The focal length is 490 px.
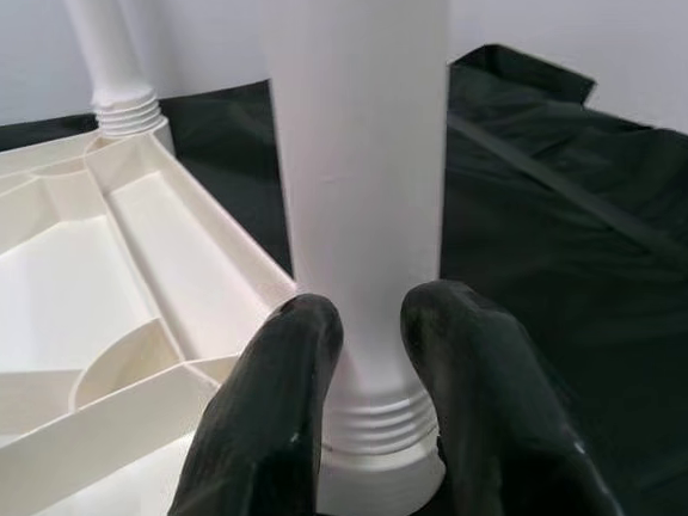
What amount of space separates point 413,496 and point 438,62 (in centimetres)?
10.9

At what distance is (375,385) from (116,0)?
1.187ft

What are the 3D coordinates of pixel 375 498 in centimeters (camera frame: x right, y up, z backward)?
(0.8, -6.3, -12.6)

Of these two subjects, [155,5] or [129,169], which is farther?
[155,5]

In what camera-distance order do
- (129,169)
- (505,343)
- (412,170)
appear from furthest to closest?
(129,169), (412,170), (505,343)

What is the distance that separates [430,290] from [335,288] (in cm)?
2.2

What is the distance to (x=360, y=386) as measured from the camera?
0.379 feet

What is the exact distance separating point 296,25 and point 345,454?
9.9cm

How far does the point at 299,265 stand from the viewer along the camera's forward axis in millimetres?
113

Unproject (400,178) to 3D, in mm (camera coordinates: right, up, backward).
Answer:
(11, 16, -98)

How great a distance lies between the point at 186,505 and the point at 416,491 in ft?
0.291

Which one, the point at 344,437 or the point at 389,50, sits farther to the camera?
the point at 344,437

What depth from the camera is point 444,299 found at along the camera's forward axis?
0.091m

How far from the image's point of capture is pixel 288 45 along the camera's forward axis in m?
0.091

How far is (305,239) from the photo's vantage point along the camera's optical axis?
108 millimetres

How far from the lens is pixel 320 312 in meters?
0.089

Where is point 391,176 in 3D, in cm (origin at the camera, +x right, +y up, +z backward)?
(0.9, 1.6, -9.7)

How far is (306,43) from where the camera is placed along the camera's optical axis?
8.9 centimetres

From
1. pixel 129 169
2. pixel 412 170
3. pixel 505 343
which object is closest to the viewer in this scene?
pixel 505 343

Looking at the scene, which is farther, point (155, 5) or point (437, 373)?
point (155, 5)

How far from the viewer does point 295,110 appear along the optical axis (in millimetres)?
95

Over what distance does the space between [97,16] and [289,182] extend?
0.321 m

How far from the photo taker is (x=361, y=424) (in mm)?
118
